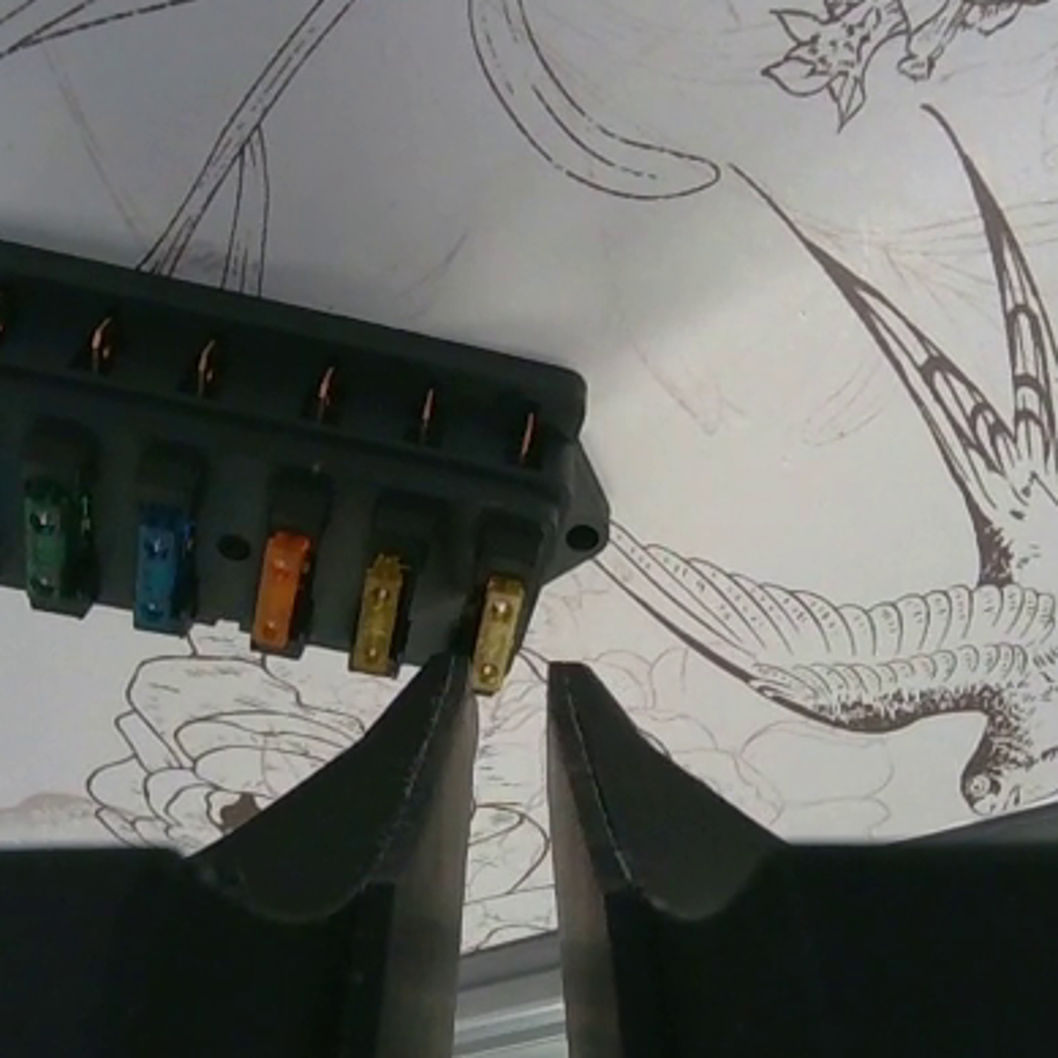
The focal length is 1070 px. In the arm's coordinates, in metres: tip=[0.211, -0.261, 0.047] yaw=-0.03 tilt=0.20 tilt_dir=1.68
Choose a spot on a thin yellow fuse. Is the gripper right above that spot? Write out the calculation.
Thin yellow fuse: at (501, 613)
Going straight down, the gripper lands at: (476, 643)
Offset right in the image ≈ 0.004 m
Offset up in the image ≈ 0.006 m
Image right, in the arm's axes = (cos(yaw), sin(yaw)) = (cos(-0.03), sin(-0.03)) = (1.000, -0.030)
Image up, in the arm's axes = (-sin(yaw), cos(yaw)) = (0.030, 1.000)
Move = offset right × image right + offset up × image up = 0.004 × (1.000, -0.030) + 0.006 × (0.030, 1.000) = (0.004, 0.006) m
Target = tip + move = (0.211, -0.261) + (0.004, 0.006) = (0.215, -0.255) m
Distance to move = √(0.004² + 0.006²) = 0.007 m
Lined up (within 0.02 m)? 0.007 < 0.02, so yes
